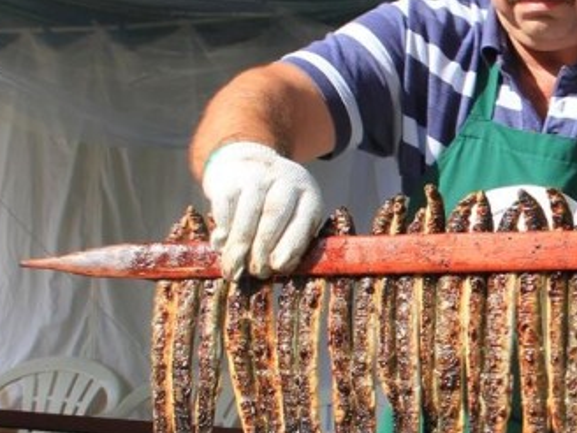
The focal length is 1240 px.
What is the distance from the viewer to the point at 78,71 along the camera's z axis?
23.8ft

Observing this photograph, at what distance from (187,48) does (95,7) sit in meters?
0.91

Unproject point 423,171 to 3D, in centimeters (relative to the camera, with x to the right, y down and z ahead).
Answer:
(24, -8, 224)

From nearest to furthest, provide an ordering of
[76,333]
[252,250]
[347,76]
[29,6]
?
[252,250]
[347,76]
[29,6]
[76,333]

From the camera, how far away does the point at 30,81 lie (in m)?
6.98

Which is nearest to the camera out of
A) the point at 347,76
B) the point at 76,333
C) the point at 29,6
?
the point at 347,76

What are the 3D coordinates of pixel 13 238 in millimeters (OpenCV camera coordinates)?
(-1879, 150, 8651)

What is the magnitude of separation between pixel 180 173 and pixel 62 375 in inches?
61.2

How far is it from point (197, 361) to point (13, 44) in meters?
5.32

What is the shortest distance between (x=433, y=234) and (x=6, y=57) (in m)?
5.51

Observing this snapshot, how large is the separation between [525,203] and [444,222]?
0.12m

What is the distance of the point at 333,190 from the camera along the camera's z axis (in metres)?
7.55

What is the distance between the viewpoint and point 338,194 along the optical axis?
298 inches

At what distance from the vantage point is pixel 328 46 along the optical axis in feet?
7.08

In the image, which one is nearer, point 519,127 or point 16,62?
point 519,127

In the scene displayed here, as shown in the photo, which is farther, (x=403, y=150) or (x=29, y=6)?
(x=29, y=6)

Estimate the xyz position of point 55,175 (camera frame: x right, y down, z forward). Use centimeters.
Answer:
(-159, -28, 864)

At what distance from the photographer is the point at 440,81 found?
2201mm

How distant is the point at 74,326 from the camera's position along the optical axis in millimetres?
8462

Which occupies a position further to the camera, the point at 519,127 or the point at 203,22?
the point at 203,22

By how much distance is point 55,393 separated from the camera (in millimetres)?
7806

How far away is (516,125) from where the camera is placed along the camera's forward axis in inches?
84.8

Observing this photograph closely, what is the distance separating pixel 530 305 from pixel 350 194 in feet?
19.6
